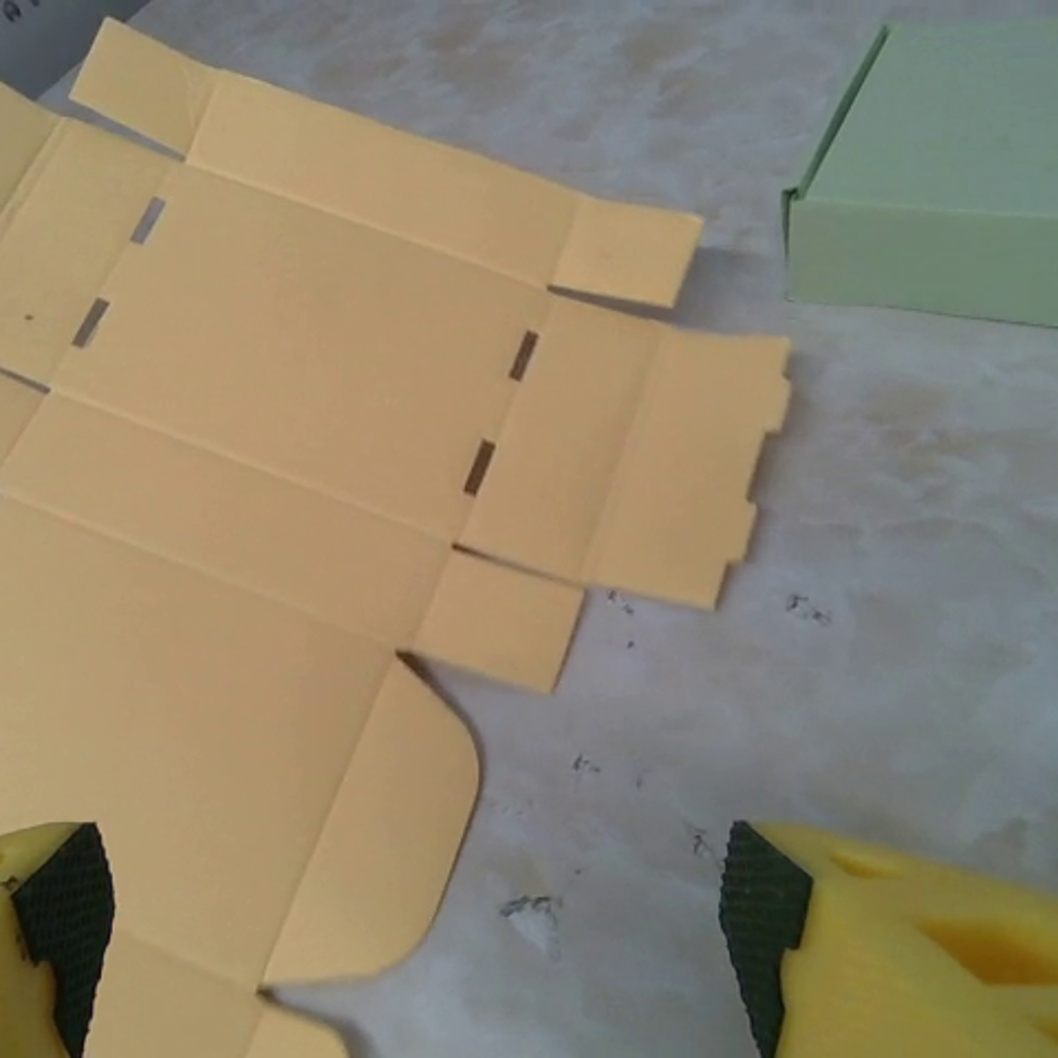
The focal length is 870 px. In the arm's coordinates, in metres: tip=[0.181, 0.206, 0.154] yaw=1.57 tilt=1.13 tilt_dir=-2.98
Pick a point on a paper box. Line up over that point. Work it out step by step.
Paper box: pixel (953, 192)
Going straight down, the gripper lands at: (613, 1042)
Offset right in the image ≈ 0.143 m
Offset up in the image ≈ 0.216 m
Image right, in the arm's axes = (cos(yaw), sin(yaw)) = (cos(1.57), sin(1.57)) = (0.001, 1.000)
Image up, in the arm's axes = (-sin(yaw), cos(yaw)) = (-1.000, 0.001)
Move = offset right * image right + offset up * image up = 0.143 * (0.001, 1.000) + 0.216 * (-1.000, 0.001) = (-0.216, 0.143) m
New position = tip + move = (0.181, 0.206) + (-0.216, 0.143) = (-0.035, 0.349) m
Distance to move = sqrt((-0.216)^2 + 0.143^2) = 0.259 m
Lined up to begin with (within 0.02 m)? 0.259 >= 0.02, so no
